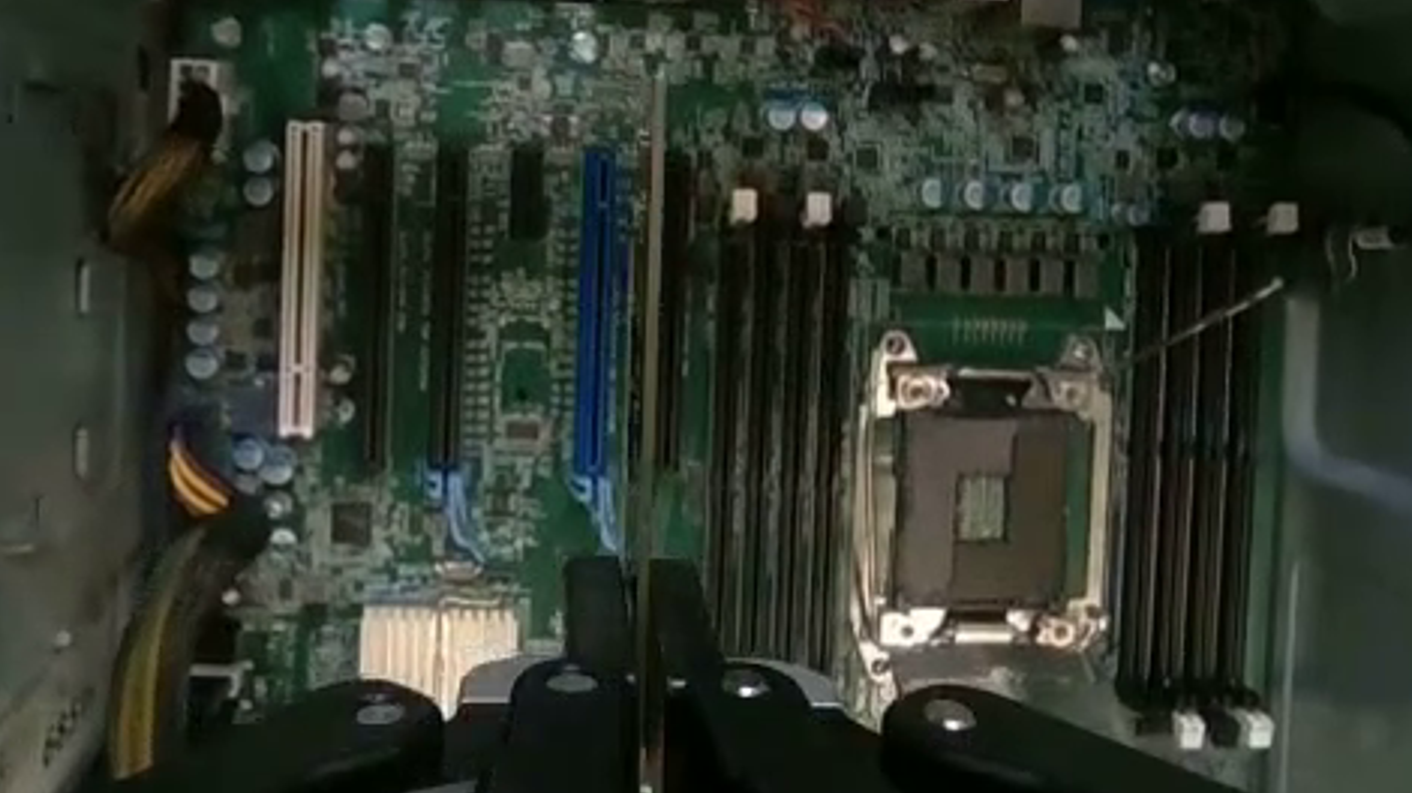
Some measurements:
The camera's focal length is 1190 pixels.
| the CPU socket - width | 3.0 inches |
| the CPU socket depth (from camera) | 13.5 inches |
